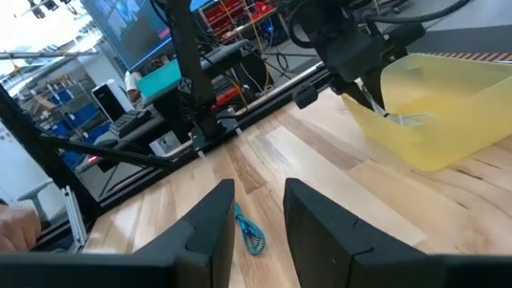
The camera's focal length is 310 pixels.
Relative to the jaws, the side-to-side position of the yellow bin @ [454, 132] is 22.4 centimeters right.
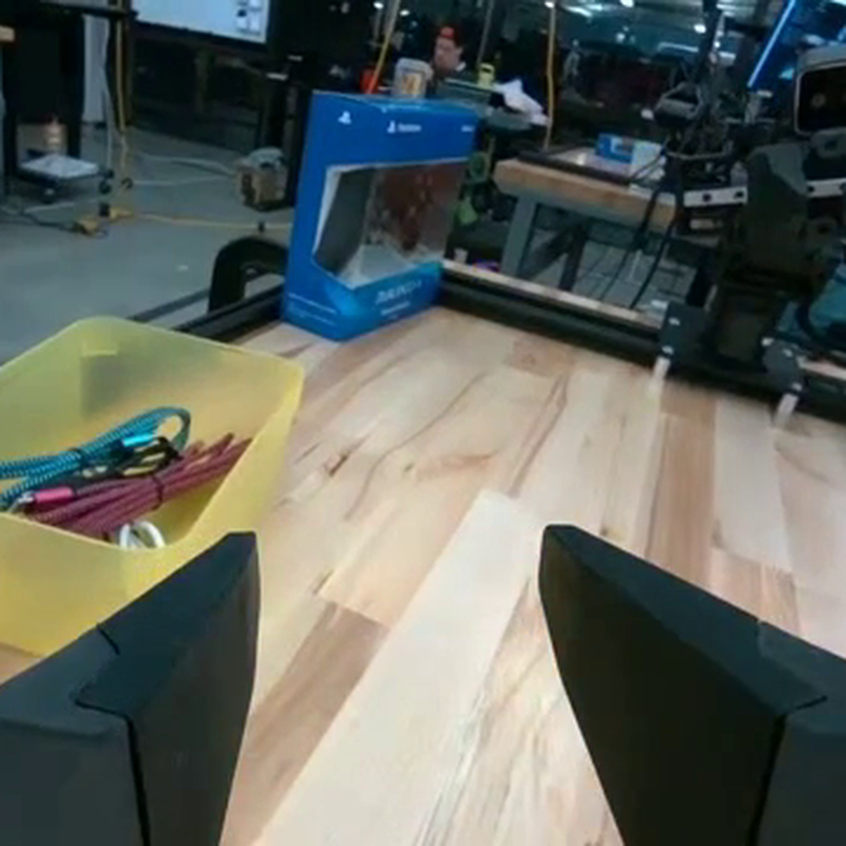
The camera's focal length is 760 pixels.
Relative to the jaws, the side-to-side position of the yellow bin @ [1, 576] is 12.6 centimeters left.
